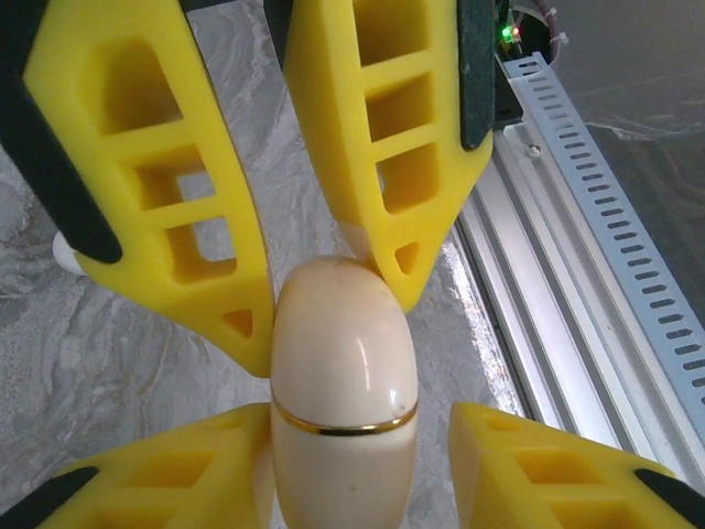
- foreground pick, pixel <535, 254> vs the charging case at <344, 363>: The charging case at <344, 363>.
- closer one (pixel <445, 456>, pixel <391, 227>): Pixel <391, 227>.
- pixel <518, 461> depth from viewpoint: 3 inches.
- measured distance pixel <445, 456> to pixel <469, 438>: 8 inches.
